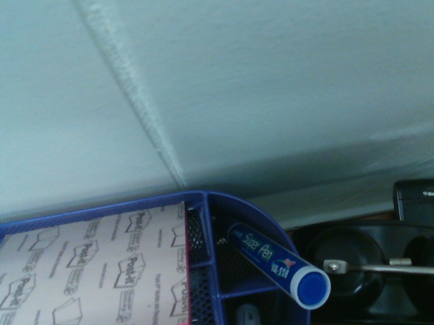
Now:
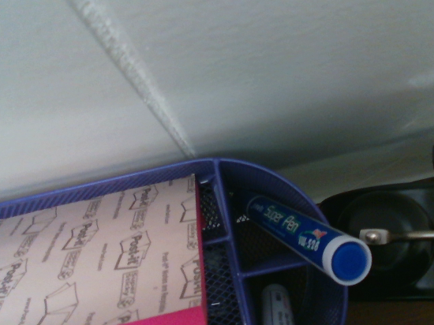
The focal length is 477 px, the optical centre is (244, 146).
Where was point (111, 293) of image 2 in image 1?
[111, 308]
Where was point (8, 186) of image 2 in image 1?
[21, 210]
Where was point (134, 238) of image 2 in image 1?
[131, 260]
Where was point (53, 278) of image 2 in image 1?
[59, 292]
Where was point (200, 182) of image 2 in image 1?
[188, 209]
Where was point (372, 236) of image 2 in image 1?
[333, 266]
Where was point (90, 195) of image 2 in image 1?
[90, 217]
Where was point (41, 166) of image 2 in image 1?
[55, 196]
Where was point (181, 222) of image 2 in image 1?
[172, 246]
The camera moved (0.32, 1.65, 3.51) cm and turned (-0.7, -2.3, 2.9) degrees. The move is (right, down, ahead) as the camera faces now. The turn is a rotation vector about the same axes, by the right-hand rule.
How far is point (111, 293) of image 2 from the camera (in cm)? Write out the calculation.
In image 1: (111, 308)
Lens distortion: small
Corrected for the turn = (111, 308) rotated by (0.7, 2.3, -2.9) degrees = (140, 306)
Disparity in x = 140 - 111 = 29 px
Pixels from centre = 140 - 244 = -104 px
Depth = (focal length * move right - pixels from centre * move ahead) / disparity = (477 * 0.32 - (-104) * 3.51) / 29 = (152.64 - (-365.04)) / 29 = 517.68 / 29 = 17.9 cm
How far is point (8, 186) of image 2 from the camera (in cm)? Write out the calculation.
In image 1: (21, 210)
Lens distortion: small
Corrected for the turn = (21, 210) rotated by (0.7, 2.3, -2.9) degrees = (48, 214)
Disparity in x = 48 - 8 = 40 px
Pixels from centre = 48 - 244 = -196 px
Depth = (focal length * move right - pixels from centre * move ahead) / disparity = (477 * 0.32 - (-196) * 3.51) / 40 = (152.64 - (-687.96)) / 40 = 840.6 / 40 = 21.0 cm
